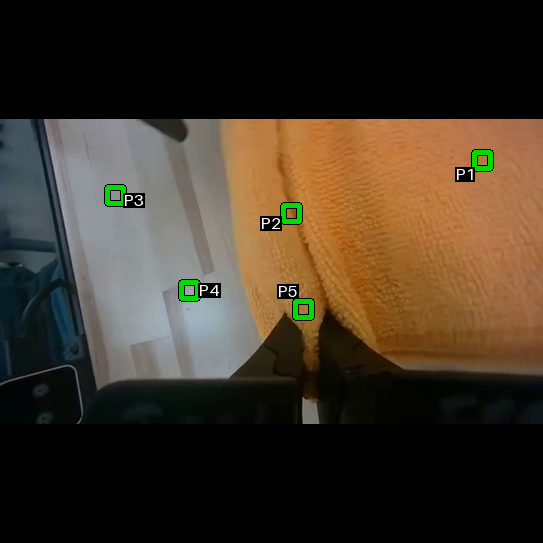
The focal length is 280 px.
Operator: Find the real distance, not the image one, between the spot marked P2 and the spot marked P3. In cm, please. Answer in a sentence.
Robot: The distance of the spot marked P2 from the spot marked P3 is about 11.4 centimeters.
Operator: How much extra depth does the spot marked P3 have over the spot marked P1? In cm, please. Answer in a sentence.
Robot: From the viewpoint, the spot marked P3 is farther than the spot marked P1 by approximately 7.3 centimeters.
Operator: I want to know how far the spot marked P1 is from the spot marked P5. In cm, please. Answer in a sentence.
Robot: Measured in 3D, the distance from the spot marked P1 to the spot marked P5 is 7.0 centimeters.
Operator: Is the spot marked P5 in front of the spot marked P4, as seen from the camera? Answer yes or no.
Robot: Yes
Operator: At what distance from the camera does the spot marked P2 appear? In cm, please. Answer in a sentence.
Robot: The photo places the spot marked P2 at a depth of 9.6 centimeters.
